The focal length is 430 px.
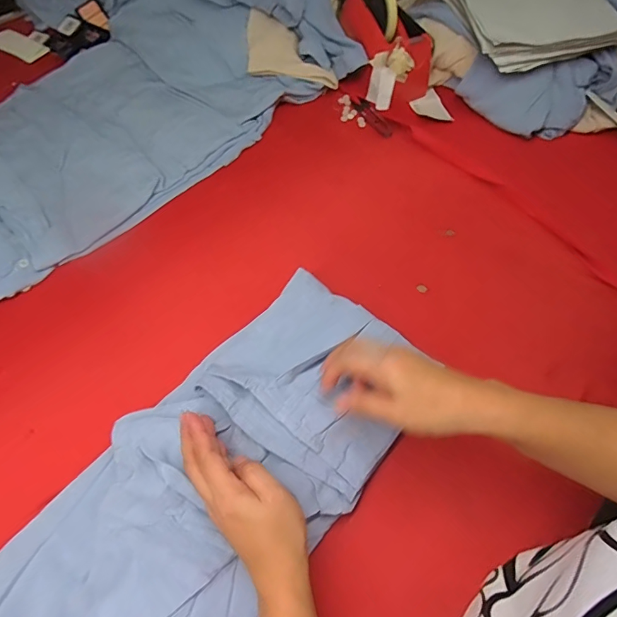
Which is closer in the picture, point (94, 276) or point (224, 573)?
point (224, 573)

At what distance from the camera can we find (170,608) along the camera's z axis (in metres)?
0.339

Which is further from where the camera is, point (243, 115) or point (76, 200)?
point (243, 115)

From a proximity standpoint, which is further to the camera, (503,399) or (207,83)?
(207,83)

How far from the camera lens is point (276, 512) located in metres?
0.326

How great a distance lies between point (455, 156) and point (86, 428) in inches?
23.48

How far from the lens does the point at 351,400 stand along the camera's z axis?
362 millimetres

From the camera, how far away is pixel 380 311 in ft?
1.722

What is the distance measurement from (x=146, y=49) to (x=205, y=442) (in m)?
0.678

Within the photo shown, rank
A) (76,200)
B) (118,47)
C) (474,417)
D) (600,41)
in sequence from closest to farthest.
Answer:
(474,417) → (76,200) → (600,41) → (118,47)

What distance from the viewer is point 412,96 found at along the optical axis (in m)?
0.695

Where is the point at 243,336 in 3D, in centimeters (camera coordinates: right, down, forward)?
(-7.0, 3.0, 46.2)

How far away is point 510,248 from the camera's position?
55.1 cm

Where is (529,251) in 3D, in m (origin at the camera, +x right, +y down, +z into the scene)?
(0.285, -0.074, 0.550)

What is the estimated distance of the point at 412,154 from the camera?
632mm

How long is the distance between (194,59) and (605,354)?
73.5 centimetres

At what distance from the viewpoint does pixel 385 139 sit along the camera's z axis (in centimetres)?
64.8

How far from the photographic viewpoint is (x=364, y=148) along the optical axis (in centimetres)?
64.6

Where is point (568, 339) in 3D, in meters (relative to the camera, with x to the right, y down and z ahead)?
(0.301, 0.036, 0.494)

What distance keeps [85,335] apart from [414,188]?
1.528ft

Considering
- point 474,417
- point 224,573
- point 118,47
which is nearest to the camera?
point 474,417

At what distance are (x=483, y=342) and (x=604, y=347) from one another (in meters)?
0.135

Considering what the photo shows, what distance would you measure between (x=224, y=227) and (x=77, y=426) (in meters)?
0.298
